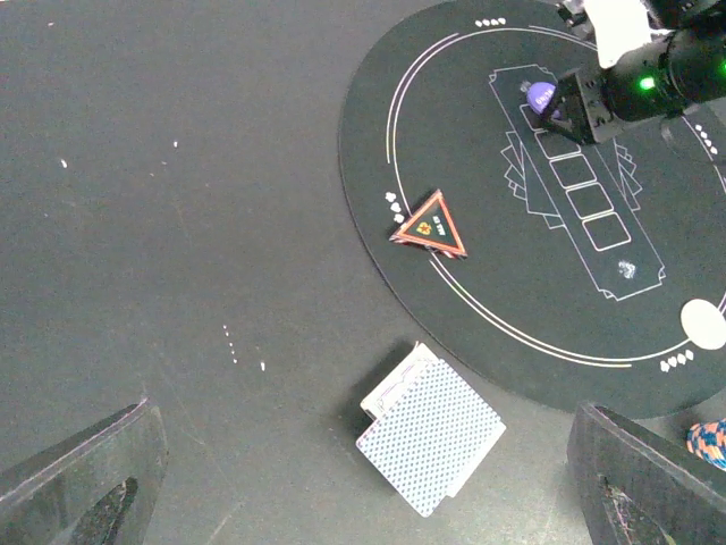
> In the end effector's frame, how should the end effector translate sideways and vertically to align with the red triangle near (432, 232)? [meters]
0.05 m right and 0.06 m down
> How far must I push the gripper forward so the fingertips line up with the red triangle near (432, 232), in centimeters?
29 cm
